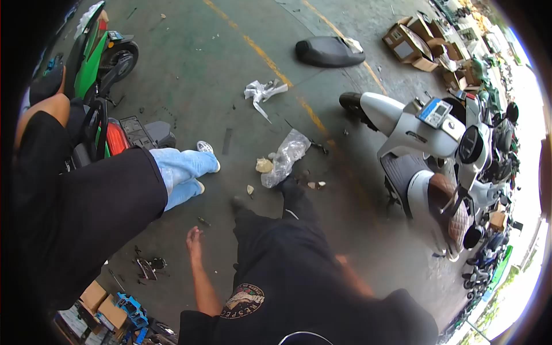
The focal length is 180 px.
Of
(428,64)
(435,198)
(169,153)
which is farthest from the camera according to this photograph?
(428,64)

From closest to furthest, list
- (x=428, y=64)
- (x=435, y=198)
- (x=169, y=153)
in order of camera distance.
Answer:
(x=169, y=153)
(x=435, y=198)
(x=428, y=64)

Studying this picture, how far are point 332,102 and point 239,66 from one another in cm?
81.4

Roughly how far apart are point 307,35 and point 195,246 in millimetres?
1750

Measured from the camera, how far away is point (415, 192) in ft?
3.451

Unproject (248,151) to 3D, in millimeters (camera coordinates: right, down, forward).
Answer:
(-263, -212, 1304)

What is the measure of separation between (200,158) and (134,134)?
17.11 inches

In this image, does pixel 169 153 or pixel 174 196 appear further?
pixel 174 196

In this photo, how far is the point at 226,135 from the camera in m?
1.268

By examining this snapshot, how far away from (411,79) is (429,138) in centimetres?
146.0

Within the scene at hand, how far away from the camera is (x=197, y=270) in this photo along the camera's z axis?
0.461m

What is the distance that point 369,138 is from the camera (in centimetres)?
134.8

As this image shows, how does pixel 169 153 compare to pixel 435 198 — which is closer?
pixel 169 153

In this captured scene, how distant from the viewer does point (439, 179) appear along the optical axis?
2.654ft

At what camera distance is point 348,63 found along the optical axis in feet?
4.115

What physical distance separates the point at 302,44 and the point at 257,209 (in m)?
1.379

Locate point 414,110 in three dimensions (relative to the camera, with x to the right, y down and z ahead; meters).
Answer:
(0.694, -0.364, 0.692)

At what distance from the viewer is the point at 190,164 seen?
2.615 ft

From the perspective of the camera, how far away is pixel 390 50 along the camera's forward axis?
1318 mm

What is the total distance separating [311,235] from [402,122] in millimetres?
793

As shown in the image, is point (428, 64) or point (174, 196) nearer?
point (174, 196)

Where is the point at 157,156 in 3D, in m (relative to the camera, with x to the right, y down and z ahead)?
(-0.442, -0.081, 0.506)

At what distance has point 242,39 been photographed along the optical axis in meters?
1.146
